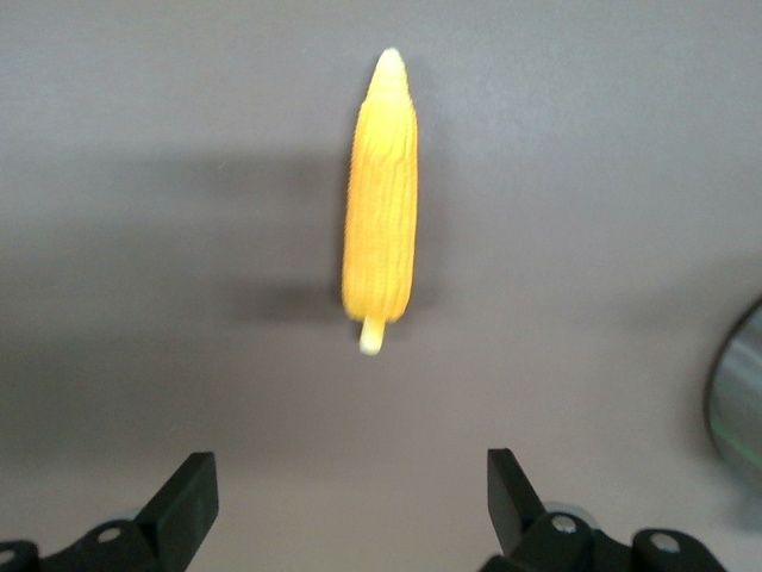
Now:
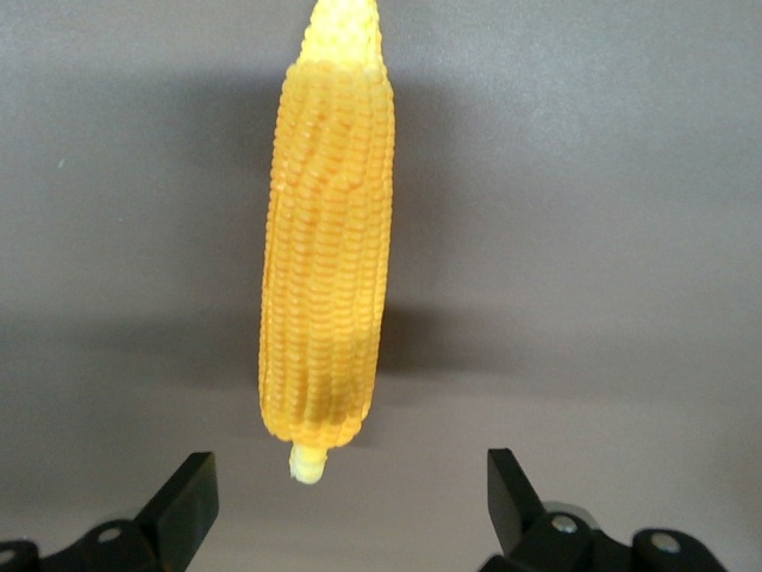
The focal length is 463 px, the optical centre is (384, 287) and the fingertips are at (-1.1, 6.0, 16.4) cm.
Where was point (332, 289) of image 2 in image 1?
[389, 219]
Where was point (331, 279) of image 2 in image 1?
[388, 213]
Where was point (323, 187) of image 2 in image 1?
[382, 163]
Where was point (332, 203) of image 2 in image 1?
[387, 171]
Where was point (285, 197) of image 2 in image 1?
[361, 171]
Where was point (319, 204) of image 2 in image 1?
[380, 172]
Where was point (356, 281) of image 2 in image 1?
[401, 214]
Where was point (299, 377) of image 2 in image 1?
[369, 272]
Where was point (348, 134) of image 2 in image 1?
[395, 133]
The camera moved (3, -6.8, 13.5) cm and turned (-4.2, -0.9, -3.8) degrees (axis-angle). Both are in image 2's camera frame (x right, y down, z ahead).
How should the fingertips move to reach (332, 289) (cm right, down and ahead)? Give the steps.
In image 1: (389, 219)
Lens distortion: small
Without the rotation = (389, 219) rotated by (4.2, 0.9, 3.8) degrees = (402, 185)
Disparity in y = 185 − 289 = -104 px
Pixels from centre = 185 − 287 = -102 px
Depth = (focal length × move down − pixels from centre × move ahead) / disparity = (463 × (-6.8) − (-102) × 13.5) / (-104) = (-3148.4 − (-1377)) / (-104) = -1771.4 / (-104) = 17.0 cm
Right of the camera = (x − centre x) × depth / focal length = (332 − 384) × 17.0 / 463 = -1.9 cm
Down from the camera = (y − centre y) × depth / focal length = (289 − 287) × 17.0 / 463 = 0.1 cm
From the fingertips = (right, down, depth) − fingertips = (-1.9, 0.1, 17.0) − (-1.1, 6.0, 16.4) = (-0.8, -5.9, 0.6) cm
If I closed now, would that point be between the fingertips? no
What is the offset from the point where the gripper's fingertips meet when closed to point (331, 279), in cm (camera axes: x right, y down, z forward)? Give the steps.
In image 1: (388, 213)
Lens distortion: small
Without the rotation = (388, 213) rotated by (4.2, 0.9, 3.8) degrees = (401, 178)
Disparity in y = 178 − 279 = -101 px
Pixels from centre = 178 − 287 = -109 px
Depth = (focal length × move down − pixels from centre × move ahead) / disparity = (463 × (-6.8) − (-109) × 13.5) / (-101) = (-3148.4 − (-1471.5)) / (-101) = -1676.9 / (-101) = 16.6 cm
Right of the camera = (x − centre x) × depth / focal length = (331 − 384) × 16.6 / 463 = -1.9 cm
Down from the camera = (y − centre y) × depth / focal length = (279 − 287) × 16.6 / 463 = -0.3 cm
From the fingertips = (right, down, depth) − fingertips = (-1.9, -0.3, 16.6) − (-1.1, 6.0, 16.4) = (-0.8, -6.3, 0.2) cm
If I closed now, would that point be between the fingertips? no
